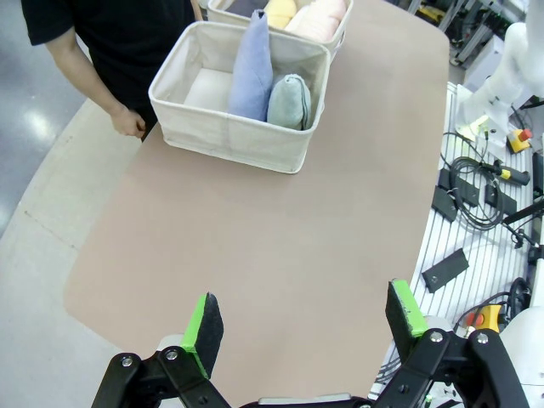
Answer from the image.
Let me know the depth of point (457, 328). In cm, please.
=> around 64.3 centimetres
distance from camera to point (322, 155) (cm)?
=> around 60.7 centimetres
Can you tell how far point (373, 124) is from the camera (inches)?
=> around 25.5 inches
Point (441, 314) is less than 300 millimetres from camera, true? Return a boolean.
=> false
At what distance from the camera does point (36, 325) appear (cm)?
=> around 116.8 centimetres
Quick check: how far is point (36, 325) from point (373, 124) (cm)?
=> around 171.3 centimetres
